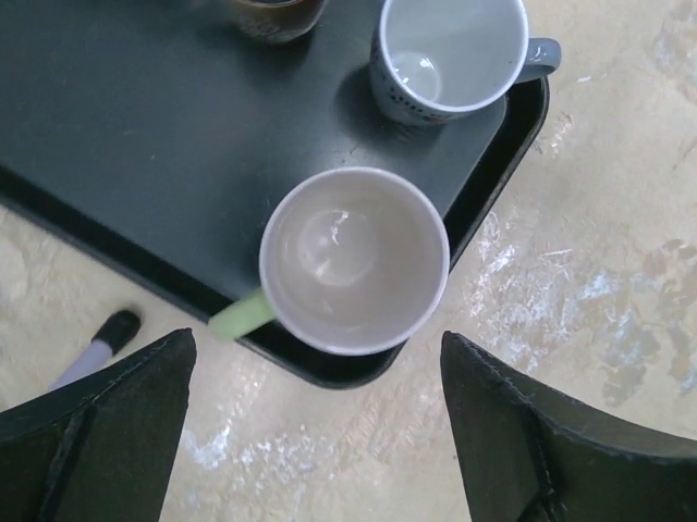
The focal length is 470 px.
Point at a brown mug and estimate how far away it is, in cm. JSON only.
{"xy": [282, 27], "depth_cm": 23.9}
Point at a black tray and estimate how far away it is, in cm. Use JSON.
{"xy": [137, 125], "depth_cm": 28.1}
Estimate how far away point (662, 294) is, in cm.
32.6
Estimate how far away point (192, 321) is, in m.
0.298
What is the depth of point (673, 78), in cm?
30.9
